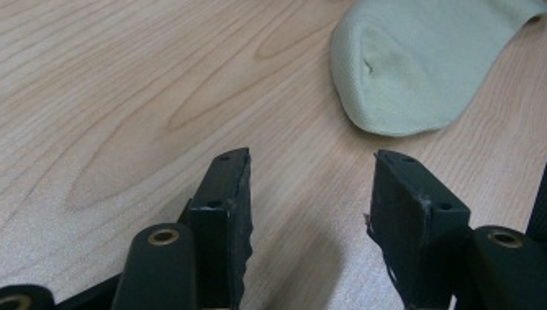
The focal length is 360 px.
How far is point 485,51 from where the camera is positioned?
18.4cm

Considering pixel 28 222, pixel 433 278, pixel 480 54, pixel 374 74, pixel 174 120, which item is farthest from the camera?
pixel 480 54

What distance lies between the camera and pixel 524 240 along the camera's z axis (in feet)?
0.214

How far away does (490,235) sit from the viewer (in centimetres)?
6.7

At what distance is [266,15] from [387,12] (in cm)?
5.8

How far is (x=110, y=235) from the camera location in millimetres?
101

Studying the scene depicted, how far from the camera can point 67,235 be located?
9.8cm

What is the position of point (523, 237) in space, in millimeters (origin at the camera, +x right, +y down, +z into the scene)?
(48, 16, 66)

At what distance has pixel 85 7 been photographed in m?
0.142

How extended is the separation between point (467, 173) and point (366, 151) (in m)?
0.044

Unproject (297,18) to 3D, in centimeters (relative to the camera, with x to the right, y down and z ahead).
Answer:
(1.1, -6.3, 16.7)

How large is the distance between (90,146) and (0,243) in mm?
35

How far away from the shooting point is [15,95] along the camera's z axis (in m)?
0.116

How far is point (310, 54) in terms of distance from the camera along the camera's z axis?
0.157 meters

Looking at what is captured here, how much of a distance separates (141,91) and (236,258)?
79mm

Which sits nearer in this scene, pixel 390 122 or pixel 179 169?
pixel 179 169

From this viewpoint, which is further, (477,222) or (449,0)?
(449,0)

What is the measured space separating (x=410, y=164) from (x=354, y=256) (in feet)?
0.131

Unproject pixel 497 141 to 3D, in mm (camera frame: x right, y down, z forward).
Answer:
(99, -6, 155)

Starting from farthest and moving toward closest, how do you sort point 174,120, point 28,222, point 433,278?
point 174,120
point 28,222
point 433,278

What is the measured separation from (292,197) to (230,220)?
0.051 m

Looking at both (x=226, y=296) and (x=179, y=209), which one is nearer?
(x=226, y=296)

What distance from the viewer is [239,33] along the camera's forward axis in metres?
0.154
